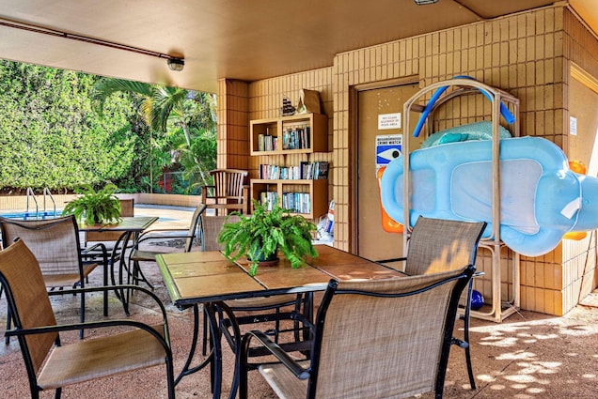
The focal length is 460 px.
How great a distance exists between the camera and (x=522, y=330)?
11.3ft

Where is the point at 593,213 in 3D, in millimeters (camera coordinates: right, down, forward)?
(2005, 96, 3125)

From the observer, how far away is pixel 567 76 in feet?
12.4

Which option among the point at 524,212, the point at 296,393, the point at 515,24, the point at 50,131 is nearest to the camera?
the point at 296,393

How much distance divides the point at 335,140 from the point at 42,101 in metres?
13.6

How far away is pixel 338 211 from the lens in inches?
215

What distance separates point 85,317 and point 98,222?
0.81m

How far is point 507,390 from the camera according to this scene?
2451mm

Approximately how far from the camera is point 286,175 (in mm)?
6328

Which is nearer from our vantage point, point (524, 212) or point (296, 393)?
point (296, 393)

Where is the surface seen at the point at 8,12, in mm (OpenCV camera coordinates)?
(-2577, -1662, 4082)

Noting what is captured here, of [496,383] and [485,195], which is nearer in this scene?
[496,383]

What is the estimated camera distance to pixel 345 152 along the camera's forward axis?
534 centimetres

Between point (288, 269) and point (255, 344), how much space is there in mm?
1240

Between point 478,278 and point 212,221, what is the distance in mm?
2565

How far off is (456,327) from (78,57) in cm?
532

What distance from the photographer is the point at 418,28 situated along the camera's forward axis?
14.5 feet

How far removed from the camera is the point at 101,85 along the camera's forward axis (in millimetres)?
10312

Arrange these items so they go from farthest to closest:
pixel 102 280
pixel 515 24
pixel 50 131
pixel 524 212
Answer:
pixel 50 131 → pixel 102 280 → pixel 515 24 → pixel 524 212

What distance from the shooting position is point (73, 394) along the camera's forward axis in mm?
2375

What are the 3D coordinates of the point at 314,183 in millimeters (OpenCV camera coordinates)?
(196, -202, 5809)

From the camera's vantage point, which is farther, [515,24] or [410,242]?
[515,24]

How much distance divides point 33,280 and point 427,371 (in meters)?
1.52
